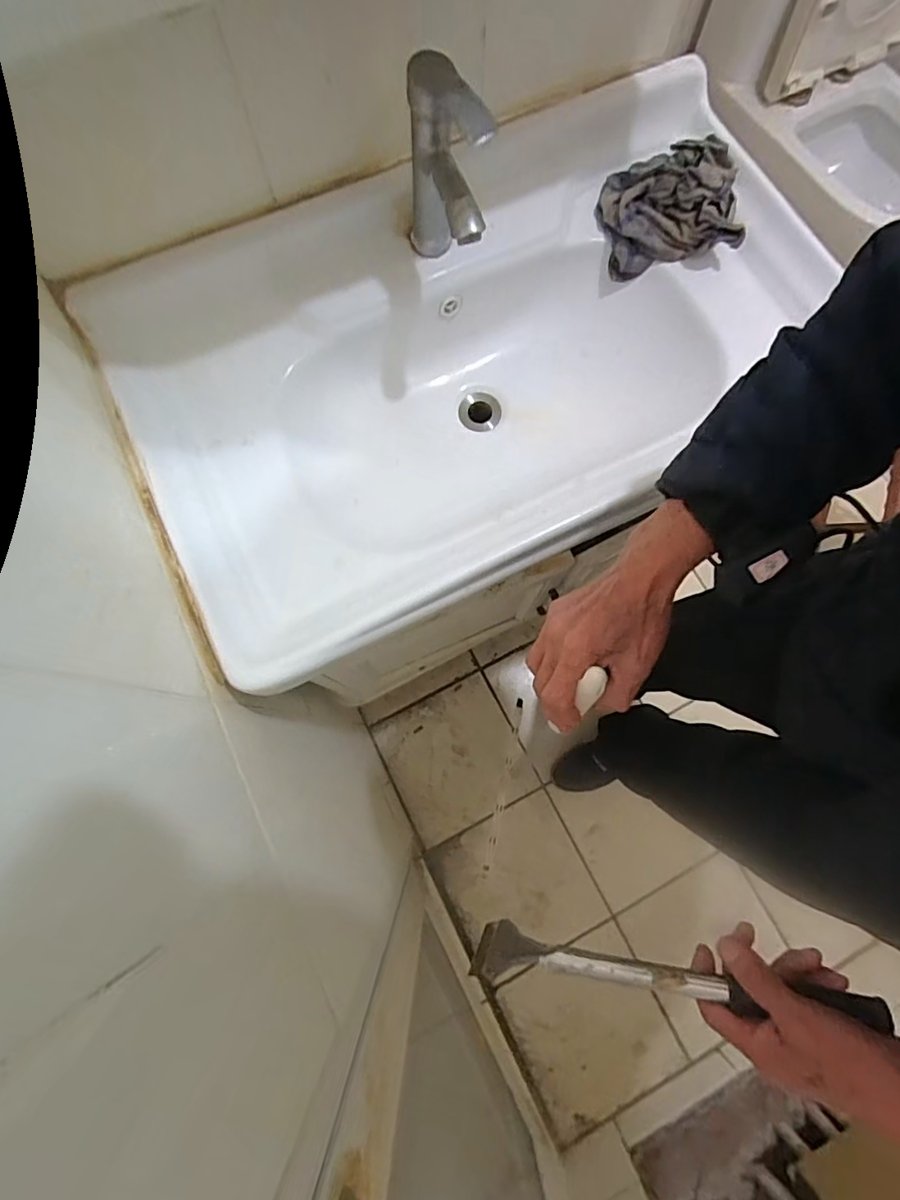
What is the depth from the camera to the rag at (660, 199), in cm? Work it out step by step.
Opposite edges: (595, 219), (736, 174)
Physical size across the view ≈ 17.9 cm
Size in the image = √((736 - 595)² + (219 - 174)²) = 148 px
Focal length ≈ 530 px
Distance from the camera = focal length × physical size / size in the image = 530 × 17.9 / 148 = 64.1 cm
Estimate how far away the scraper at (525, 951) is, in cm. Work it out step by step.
Opposite edges: (476, 951), (886, 1004)
Physical size across the view ≈ 31.2 cm
Size in the image = √((886 - 476)² + (1004 - 951)²) = 413 px
Distance from the camera = focal length × physical size / size in the image = 530 × 31.2 / 413 = 40.0 cm
